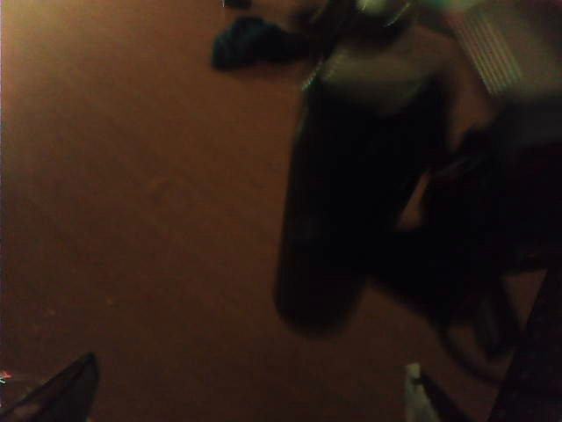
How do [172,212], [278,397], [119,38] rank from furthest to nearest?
1. [119,38]
2. [172,212]
3. [278,397]

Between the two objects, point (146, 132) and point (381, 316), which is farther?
point (146, 132)

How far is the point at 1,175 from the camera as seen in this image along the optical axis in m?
0.458

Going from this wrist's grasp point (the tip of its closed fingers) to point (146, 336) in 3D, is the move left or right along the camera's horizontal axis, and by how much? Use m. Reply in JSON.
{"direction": "left", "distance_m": 0.116}

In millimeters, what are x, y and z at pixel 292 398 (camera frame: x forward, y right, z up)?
(334, 4, -156)

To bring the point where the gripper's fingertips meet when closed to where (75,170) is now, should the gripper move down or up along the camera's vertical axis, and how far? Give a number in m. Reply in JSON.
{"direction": "up", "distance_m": 0.087}

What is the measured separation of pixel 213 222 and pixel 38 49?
1.556 feet

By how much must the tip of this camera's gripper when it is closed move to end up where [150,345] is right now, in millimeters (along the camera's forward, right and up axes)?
(253, -110, -78)

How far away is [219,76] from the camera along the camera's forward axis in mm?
685

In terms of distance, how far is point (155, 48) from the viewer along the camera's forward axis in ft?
2.352

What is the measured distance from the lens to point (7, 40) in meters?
0.661

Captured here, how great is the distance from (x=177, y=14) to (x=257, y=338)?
0.725m

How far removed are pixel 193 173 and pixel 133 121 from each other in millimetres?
137

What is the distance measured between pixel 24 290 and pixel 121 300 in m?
0.087

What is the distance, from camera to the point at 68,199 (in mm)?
447

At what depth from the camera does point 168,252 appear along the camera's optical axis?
0.417 m

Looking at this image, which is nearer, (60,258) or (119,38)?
(60,258)

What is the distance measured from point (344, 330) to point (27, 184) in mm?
385

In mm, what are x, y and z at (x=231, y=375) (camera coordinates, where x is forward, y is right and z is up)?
(340, -48, -139)

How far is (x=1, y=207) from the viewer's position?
16.79 inches

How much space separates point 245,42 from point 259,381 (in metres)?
0.600

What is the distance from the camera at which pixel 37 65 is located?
2.044 ft

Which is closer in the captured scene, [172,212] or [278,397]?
[278,397]

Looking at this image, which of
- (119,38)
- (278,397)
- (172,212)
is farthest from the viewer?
(119,38)

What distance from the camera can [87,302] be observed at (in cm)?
36.6

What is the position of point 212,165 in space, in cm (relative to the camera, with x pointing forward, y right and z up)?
(52.2, -10.0, 6.1)

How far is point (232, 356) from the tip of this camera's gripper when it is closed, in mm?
274
